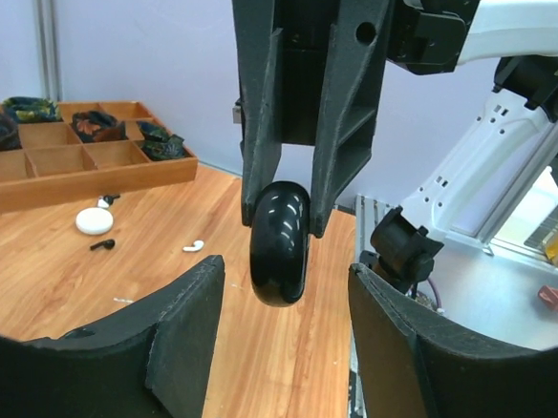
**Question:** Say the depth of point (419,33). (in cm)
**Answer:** 24.9 cm

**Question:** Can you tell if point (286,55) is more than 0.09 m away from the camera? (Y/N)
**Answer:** Y

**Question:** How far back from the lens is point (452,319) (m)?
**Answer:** 0.589 m

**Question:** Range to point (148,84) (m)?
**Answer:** 0.813 m

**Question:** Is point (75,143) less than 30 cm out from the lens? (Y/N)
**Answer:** N

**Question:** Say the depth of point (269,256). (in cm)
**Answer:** 12.5 cm

